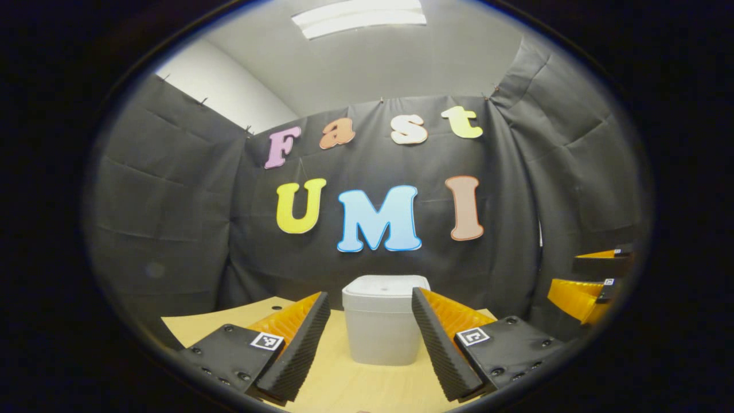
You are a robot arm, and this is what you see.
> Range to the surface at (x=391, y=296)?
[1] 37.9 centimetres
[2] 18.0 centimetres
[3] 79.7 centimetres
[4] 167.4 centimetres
1
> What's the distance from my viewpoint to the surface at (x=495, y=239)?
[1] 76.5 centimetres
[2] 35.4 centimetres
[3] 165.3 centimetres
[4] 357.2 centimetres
1
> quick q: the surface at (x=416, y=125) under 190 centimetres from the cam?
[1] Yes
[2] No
1
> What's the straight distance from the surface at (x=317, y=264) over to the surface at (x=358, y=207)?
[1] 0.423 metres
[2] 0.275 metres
1
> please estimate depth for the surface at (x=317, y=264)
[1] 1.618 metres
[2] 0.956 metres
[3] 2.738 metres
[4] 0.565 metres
2
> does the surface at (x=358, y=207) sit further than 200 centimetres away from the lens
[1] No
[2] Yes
1
